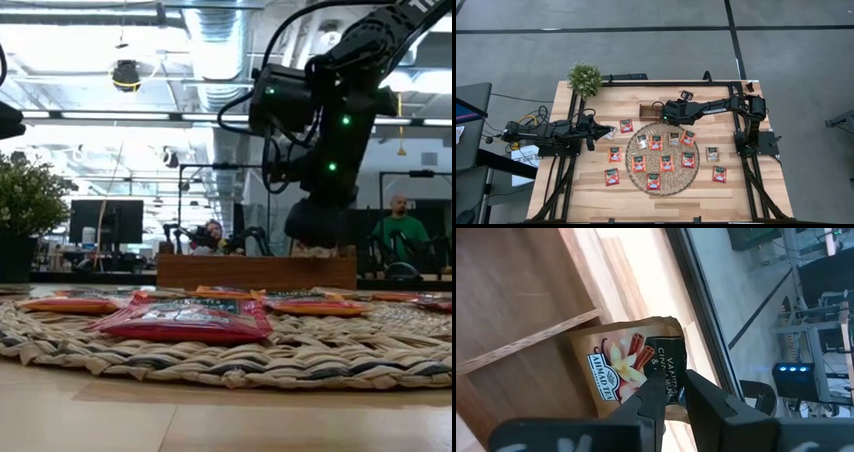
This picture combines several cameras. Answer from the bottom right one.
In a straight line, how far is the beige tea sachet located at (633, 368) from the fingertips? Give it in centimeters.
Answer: about 2.3 cm
